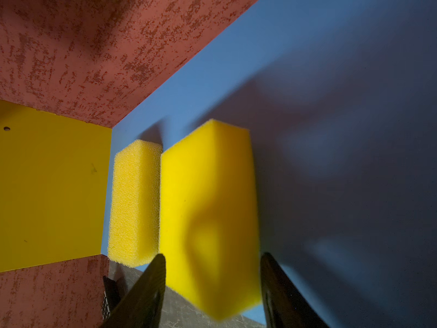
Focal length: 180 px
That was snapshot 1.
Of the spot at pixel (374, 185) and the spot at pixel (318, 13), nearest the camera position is the spot at pixel (374, 185).
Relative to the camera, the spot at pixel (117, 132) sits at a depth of 31.1 centimetres.
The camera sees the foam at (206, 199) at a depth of 9.9 centimetres.
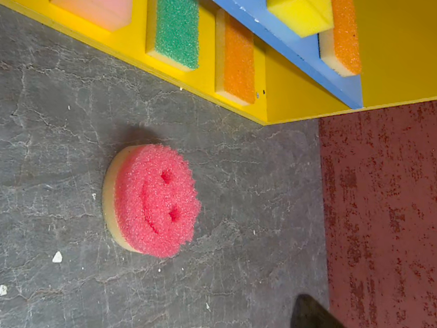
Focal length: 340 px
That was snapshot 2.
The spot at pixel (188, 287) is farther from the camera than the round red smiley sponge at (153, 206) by 8.8 centimetres.
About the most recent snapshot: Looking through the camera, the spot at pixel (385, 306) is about 77.1 centimetres away.
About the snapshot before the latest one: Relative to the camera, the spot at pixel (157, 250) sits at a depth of 17.4 centimetres.
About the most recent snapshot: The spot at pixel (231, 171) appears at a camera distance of 51.3 centimetres.
